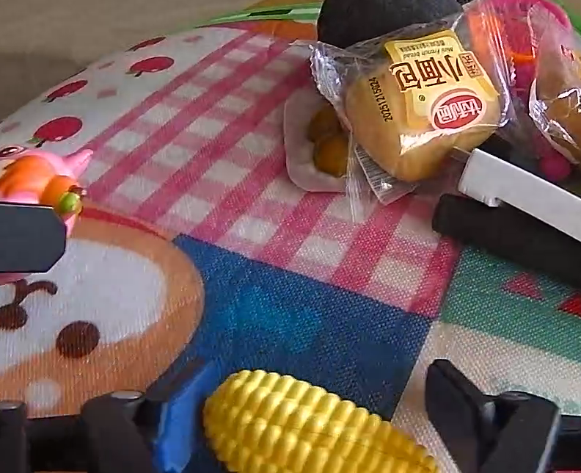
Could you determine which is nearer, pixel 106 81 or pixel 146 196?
pixel 146 196

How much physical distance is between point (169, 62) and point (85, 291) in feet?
0.649

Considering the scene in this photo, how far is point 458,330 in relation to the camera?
0.183m

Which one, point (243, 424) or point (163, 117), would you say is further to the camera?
point (163, 117)

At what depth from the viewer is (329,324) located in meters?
0.187

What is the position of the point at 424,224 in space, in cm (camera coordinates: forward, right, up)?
(22.5, 5.6, 0.5)

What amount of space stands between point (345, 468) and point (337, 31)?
0.231 m

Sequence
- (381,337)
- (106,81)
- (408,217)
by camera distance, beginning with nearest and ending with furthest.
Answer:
(381,337), (408,217), (106,81)

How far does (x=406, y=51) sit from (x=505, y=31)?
0.296 feet

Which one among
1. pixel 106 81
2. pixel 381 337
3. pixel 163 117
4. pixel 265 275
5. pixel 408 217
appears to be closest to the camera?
pixel 381 337

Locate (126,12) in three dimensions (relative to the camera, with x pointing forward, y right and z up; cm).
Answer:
(67.9, -22.6, 30.3)

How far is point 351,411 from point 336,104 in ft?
0.481

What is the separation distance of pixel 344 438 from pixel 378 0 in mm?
230

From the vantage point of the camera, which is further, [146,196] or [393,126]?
[146,196]

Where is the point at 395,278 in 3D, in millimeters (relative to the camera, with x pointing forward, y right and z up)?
(203, 39, -16)

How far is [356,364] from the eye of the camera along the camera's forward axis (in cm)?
17.4

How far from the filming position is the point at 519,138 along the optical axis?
231mm

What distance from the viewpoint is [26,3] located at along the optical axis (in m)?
0.797

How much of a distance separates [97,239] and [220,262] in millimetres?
56

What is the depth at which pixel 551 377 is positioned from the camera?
165 mm

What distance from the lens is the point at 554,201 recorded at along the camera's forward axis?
179mm

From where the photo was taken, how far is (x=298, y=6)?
438mm

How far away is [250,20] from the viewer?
0.403 meters
